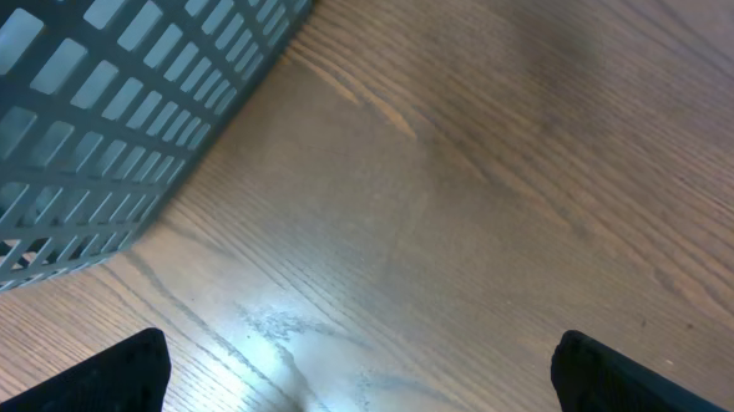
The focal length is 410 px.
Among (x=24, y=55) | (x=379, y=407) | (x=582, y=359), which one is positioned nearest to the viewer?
(x=582, y=359)

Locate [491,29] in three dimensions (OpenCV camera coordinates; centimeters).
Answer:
(11.6, -16.4, 37.9)

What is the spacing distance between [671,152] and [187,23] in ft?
1.324

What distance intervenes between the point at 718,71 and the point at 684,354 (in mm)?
255

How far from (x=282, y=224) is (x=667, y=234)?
0.346 meters

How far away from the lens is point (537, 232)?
14.41 inches

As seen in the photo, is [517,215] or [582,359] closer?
[582,359]

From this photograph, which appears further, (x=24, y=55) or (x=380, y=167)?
(x=380, y=167)

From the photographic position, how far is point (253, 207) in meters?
0.374

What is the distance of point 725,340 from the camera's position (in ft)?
1.167

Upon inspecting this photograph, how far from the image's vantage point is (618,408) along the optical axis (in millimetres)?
75

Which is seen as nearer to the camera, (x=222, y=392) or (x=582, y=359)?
(x=582, y=359)

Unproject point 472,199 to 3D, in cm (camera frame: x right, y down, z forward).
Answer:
(9.6, -0.5, 36.9)

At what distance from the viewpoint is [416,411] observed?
1.180 feet

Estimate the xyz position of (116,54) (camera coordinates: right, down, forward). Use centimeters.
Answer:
(-11.9, -7.2, 18.8)

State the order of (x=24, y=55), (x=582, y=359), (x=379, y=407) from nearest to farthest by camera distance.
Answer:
(x=582, y=359) → (x=24, y=55) → (x=379, y=407)

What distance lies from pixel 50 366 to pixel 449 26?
0.494m

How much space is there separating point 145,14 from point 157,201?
192 mm

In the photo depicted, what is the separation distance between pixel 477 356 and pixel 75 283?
381mm

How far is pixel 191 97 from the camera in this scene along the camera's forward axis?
273 millimetres

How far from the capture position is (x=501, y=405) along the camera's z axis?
0.358 m

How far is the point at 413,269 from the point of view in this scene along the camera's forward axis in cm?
36.7

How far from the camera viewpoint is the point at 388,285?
0.366 meters
